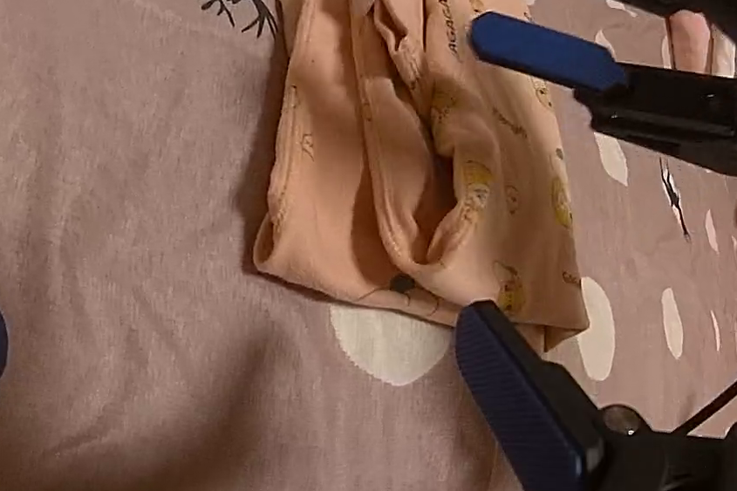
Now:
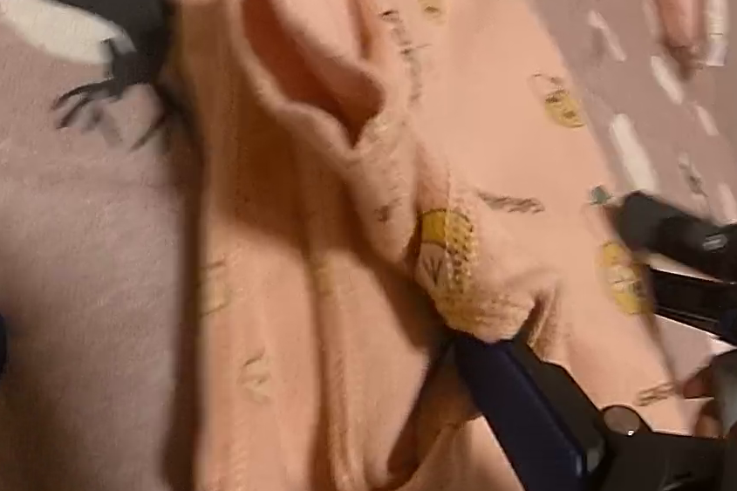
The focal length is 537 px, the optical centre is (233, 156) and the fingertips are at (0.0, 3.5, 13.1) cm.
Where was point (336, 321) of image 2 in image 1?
[374, 131]
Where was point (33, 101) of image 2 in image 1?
out of view
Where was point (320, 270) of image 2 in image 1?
[367, 106]
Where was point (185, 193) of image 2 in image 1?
[272, 63]
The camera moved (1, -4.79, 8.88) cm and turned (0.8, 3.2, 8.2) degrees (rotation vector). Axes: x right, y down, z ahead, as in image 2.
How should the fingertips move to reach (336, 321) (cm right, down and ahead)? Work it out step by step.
Match in image 1: (374, 131)
Lens distortion: small
With the camera's turn undone = (374, 131) rotated by (-0.8, -3.2, -8.2) degrees = (338, 121)
Parallax in y = 121 − 321 = -200 px
Pixels from centre = 121 − 156 = -35 px
Depth = (focal length × move down − pixels from centre × move ahead) ÷ parallax = (537 × (-4.79) − (-35) × 8.88) ÷ (-200) = (-2572.23 − (-310.8)) ÷ (-200) = -2261.43 ÷ (-200) = 11.3 cm
Right of the camera ≈ 2.3 cm
Down from the camera ≈ 3.6 cm
From the fingertips = (right, down, depth) − fingertips = (2.3, 3.6, 11.3) − (0.0, 3.5, 13.1) = (2.3, 0.1, -1.8) cm
Between the fingers? maybe
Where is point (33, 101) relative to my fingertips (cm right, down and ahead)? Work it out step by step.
Match in image 1: out of view, so can't triangulate
Depth ≈ 13.4 cm
Right of the camera ≈ -5.3 cm
Down from the camera ≈ -1.4 cm
From the fingertips = (right, down, depth) − fingertips = (-5.3, -1.4, 13.4) − (0.0, 3.5, 13.1) = (-5.3, -4.9, 0.3) cm
Between the fingers? no
